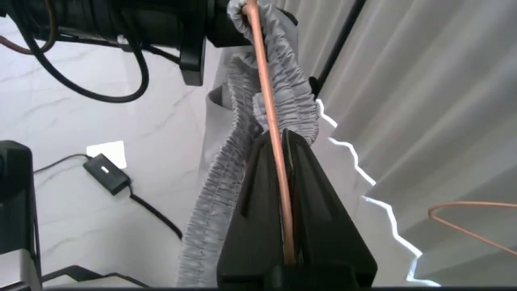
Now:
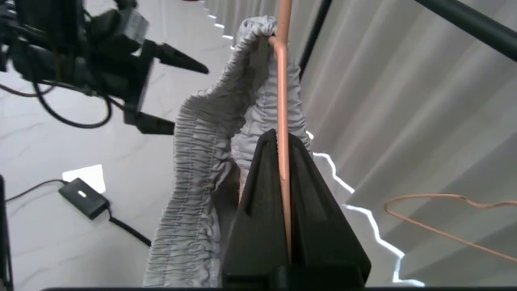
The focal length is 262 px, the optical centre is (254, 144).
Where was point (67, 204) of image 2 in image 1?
[91, 179]
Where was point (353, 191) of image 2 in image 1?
[374, 183]
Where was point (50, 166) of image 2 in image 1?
[76, 139]
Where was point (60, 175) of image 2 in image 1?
[85, 149]
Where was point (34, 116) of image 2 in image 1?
[61, 91]
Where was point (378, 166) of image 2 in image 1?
[404, 159]
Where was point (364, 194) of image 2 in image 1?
[386, 187]
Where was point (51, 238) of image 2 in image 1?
[75, 210]
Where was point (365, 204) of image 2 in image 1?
[386, 198]
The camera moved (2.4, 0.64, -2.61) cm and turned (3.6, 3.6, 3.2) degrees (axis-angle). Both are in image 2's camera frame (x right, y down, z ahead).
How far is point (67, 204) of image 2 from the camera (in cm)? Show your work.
Same point in image 1: (91, 179)
Lens distortion: small
With the camera's turn undone = (91, 179) rotated by (-3.6, -3.6, -3.2) degrees = (68, 208)
Shift in y = 208 − 204 = 4 px, too small to triangulate
Depth ≈ 113.1 cm
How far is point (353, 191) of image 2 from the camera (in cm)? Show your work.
Same point in image 1: (374, 183)
Lens distortion: small
With the camera's turn undone = (374, 183) rotated by (-3.6, -3.6, -3.2) degrees = (358, 192)
Shift in x = 358 − 353 = 5 px, too small to triangulate
Depth ≈ 146.5 cm
